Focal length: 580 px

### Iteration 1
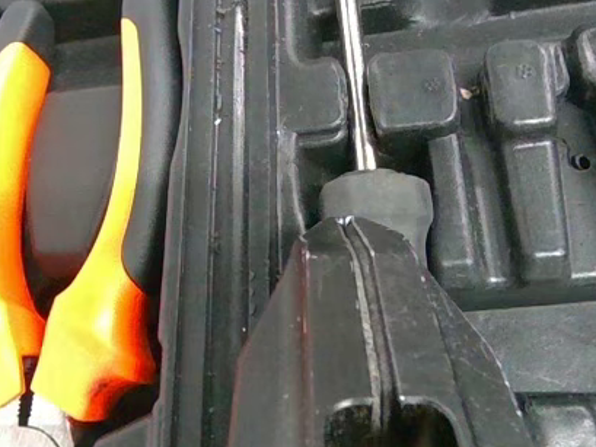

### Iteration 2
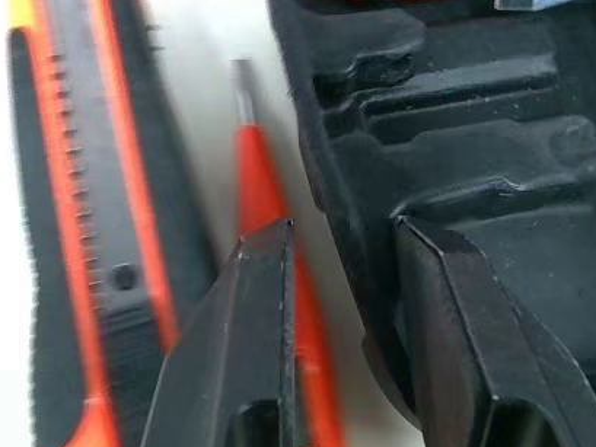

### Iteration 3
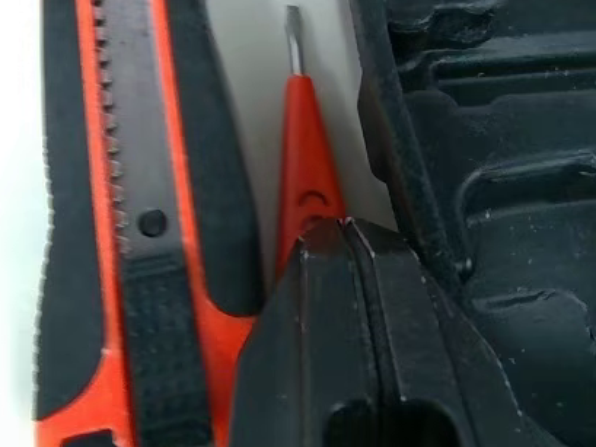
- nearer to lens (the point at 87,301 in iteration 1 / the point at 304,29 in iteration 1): The point at 87,301 in iteration 1.
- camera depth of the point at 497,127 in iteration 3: 10.9 centimeters.
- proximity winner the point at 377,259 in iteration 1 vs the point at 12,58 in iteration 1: The point at 377,259 in iteration 1.
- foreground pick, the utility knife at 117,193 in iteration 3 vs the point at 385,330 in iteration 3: The point at 385,330 in iteration 3.
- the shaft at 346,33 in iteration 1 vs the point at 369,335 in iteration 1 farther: The shaft at 346,33 in iteration 1.
